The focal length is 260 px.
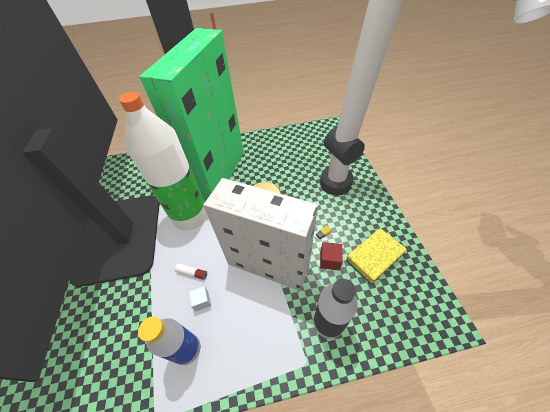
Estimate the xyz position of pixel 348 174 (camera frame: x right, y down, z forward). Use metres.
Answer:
(0.185, -0.078, 0.660)

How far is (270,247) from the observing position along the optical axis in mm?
421

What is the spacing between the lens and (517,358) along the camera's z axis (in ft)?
3.470

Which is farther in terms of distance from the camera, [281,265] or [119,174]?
[119,174]

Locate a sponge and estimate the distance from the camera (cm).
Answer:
(375, 255), 53.4 cm

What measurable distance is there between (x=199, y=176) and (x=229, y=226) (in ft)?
0.713

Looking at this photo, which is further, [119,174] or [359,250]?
[119,174]

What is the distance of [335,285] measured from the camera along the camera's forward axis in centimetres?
35.2

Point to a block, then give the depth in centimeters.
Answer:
(199,299), 49.0 centimeters

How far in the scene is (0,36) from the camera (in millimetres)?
378

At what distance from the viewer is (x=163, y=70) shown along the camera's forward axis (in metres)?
0.430

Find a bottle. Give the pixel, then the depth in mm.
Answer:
(335, 308), 364 mm

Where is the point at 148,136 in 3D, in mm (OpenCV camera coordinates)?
(-205, -112, 426)

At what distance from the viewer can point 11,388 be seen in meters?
0.443

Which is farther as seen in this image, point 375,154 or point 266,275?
point 375,154

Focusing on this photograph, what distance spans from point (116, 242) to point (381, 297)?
0.570 m

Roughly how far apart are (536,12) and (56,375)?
1.183 m

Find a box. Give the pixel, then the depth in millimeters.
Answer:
(263, 231), 387 millimeters

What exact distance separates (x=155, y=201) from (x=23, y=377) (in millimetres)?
407

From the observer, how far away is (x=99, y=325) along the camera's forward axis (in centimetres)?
49.8

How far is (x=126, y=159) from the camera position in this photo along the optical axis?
783mm
